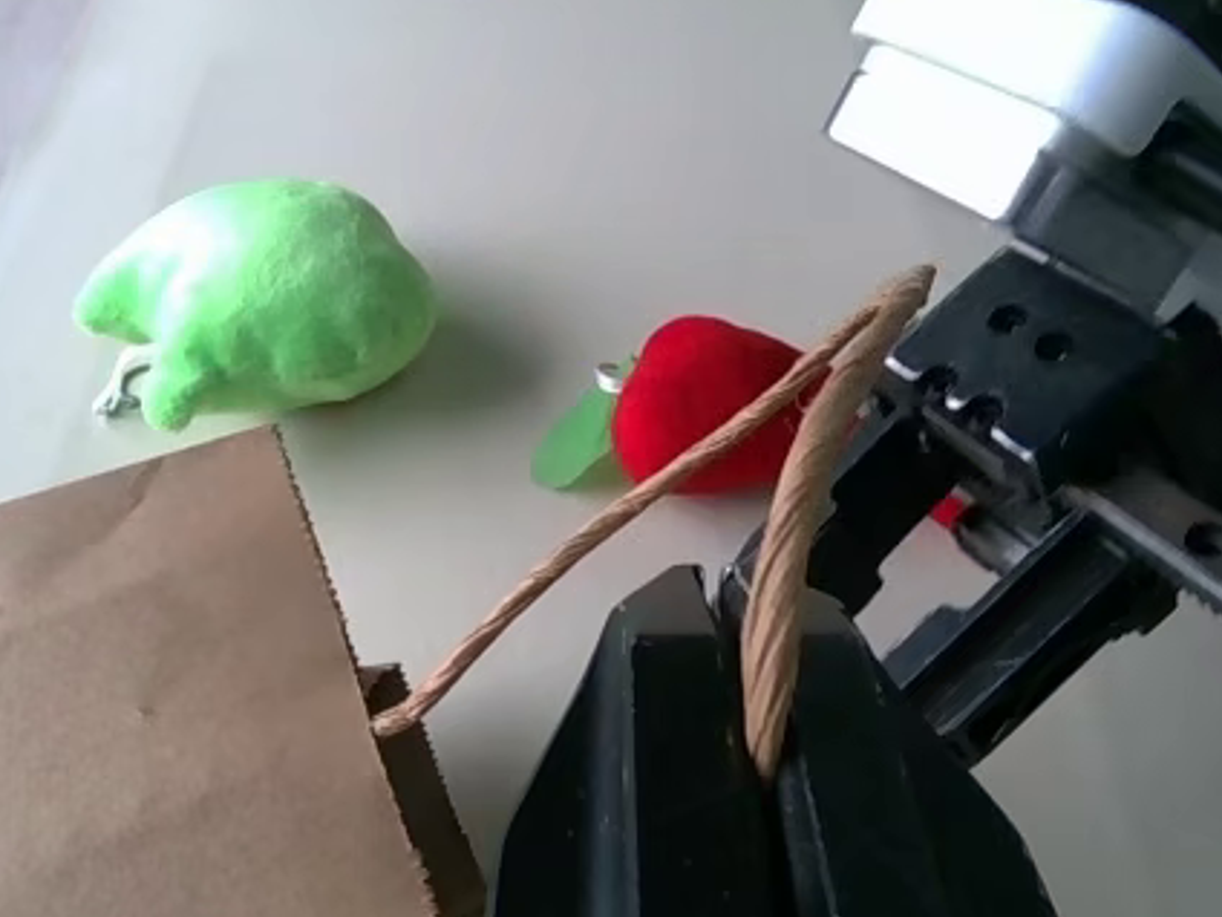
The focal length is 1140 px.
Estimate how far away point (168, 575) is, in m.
0.157
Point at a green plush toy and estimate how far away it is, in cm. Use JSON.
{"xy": [266, 292], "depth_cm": 29.0}
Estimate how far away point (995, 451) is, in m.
0.153
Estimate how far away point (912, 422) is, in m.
0.165
